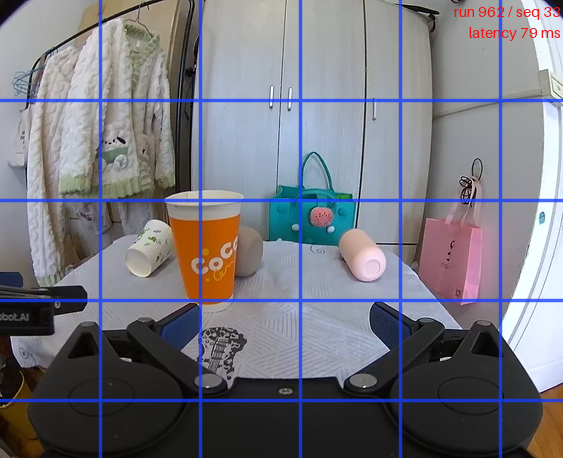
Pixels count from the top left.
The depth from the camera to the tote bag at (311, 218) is 84.7 centimetres.
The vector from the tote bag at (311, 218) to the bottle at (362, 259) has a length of 47.7 centimetres.
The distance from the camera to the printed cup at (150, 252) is 35.1 centimetres.
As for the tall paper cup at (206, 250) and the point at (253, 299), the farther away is the point at (253, 299).
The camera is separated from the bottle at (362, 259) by 38.3 centimetres.
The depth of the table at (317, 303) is 33.3 centimetres.
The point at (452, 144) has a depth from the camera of 86.8 centimetres.
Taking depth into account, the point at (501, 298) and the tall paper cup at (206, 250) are 81.4 centimetres apart.
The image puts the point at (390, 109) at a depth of 93.9 centimetres.
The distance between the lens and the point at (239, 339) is 25.8 centimetres.
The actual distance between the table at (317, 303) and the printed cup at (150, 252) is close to 24.9 centimetres.
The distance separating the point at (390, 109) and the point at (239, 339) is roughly 108.0 centimetres.
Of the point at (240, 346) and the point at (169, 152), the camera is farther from the point at (169, 152).
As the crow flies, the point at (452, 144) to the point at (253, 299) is 103.9 centimetres.
